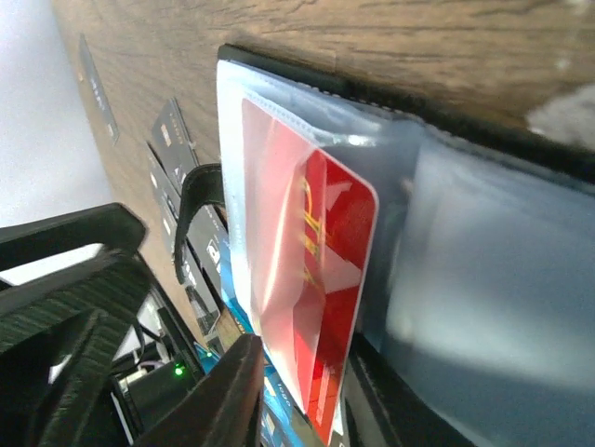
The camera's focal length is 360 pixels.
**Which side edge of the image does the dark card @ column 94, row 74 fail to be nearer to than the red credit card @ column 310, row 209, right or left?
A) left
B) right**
B

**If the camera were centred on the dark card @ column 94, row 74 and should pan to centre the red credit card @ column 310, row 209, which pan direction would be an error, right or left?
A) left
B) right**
A

